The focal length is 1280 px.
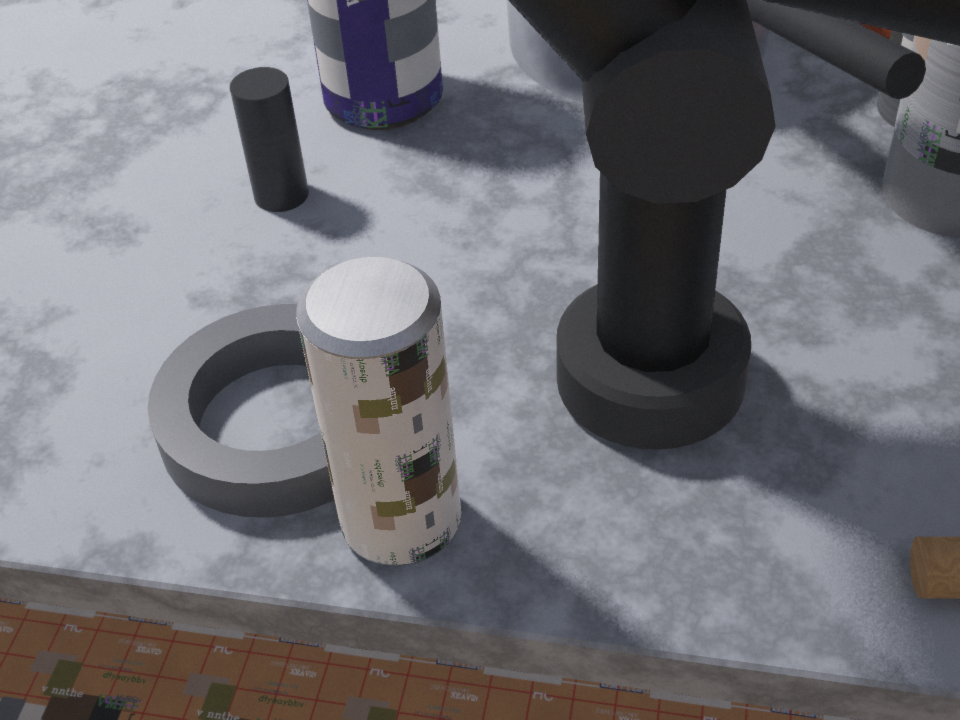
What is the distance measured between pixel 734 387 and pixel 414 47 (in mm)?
291

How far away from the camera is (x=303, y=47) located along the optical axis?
0.836 metres

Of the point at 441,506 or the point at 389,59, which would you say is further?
the point at 389,59

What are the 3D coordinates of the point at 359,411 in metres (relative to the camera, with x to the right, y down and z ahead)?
(-0.044, 0.019, 0.471)

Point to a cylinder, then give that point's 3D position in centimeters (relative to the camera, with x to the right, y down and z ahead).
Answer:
(270, 138), at (-11.2, -11.8, 68.2)

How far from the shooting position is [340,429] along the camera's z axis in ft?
1.587

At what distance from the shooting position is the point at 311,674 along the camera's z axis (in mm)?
1240

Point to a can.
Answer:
(383, 406)

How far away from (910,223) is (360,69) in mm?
316

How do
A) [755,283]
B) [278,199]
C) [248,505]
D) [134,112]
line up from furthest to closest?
[134,112]
[278,199]
[755,283]
[248,505]

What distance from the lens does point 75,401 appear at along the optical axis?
2.042 ft

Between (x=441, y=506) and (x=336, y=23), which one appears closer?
(x=441, y=506)

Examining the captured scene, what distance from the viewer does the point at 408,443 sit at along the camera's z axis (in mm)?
487

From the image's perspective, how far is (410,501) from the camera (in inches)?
20.12

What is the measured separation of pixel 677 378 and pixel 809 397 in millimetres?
77

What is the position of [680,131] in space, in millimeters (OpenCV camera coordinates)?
(73, -83, 463)

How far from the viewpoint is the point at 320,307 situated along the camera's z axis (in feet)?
1.520

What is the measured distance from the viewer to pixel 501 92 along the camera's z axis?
2.588ft

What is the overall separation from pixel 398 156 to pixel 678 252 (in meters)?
0.273
